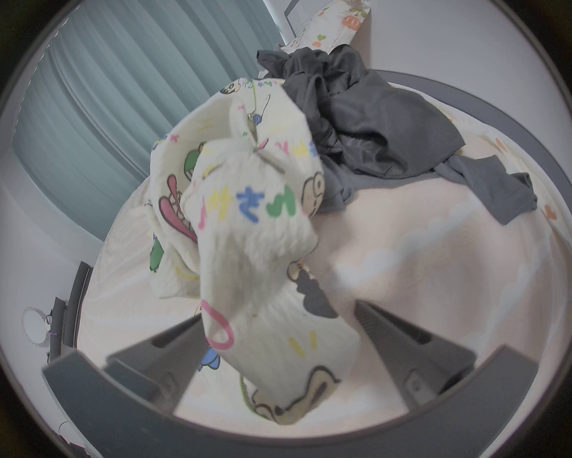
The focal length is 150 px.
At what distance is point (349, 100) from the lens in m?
0.117

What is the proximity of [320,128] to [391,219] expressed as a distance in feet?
0.335

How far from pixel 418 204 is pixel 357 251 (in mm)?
66

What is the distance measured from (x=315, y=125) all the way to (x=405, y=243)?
0.403 feet

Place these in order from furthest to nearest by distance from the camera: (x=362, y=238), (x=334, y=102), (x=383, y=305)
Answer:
(x=334, y=102) → (x=362, y=238) → (x=383, y=305)

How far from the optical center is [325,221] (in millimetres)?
127

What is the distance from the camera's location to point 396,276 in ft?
0.271

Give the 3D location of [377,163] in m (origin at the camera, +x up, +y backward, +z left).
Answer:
(0.061, -0.123, -0.085)

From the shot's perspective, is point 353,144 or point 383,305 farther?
point 353,144

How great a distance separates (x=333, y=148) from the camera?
0.134 m

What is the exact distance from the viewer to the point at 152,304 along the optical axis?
0.157 metres

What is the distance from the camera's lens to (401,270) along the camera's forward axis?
83mm

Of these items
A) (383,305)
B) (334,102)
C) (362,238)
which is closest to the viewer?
(383,305)

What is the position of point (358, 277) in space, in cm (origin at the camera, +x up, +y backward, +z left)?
(-3.1, -9.2, -4.8)

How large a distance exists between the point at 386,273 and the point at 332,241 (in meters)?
0.045

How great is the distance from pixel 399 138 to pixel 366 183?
0.050 m

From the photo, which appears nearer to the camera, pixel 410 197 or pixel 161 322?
pixel 410 197

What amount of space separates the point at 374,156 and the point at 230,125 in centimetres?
13.8

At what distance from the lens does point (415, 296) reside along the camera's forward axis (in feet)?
0.232

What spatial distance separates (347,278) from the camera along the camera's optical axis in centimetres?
9.5

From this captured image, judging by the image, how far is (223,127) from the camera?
4.77 inches

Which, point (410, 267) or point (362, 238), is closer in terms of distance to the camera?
point (410, 267)

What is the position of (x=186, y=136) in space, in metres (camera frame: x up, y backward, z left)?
(0.077, -0.102, 0.082)
